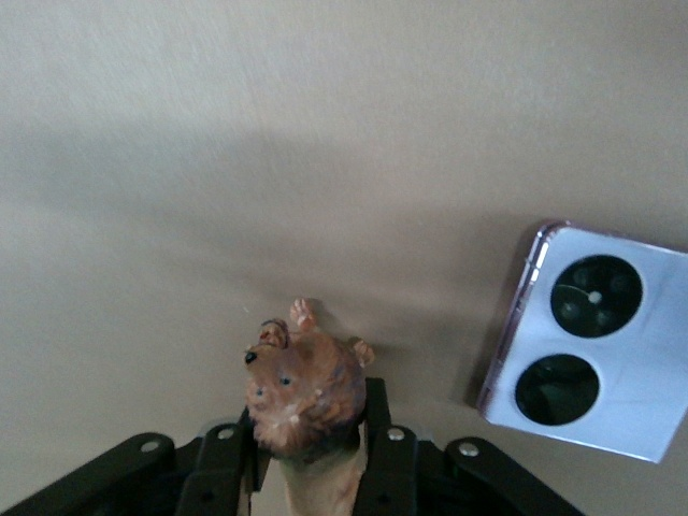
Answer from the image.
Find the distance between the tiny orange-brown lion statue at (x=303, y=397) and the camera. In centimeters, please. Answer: The tiny orange-brown lion statue at (x=303, y=397) sits about 11.0 centimeters away.
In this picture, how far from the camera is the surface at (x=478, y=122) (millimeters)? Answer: Around 153 millimeters.
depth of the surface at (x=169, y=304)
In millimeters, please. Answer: 183 millimeters, roughly.
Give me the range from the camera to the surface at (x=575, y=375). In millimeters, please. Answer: It's about 158 millimeters away.
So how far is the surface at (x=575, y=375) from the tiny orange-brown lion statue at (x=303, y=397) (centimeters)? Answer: About 11.0 centimeters apart.
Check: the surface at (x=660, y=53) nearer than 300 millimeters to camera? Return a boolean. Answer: true
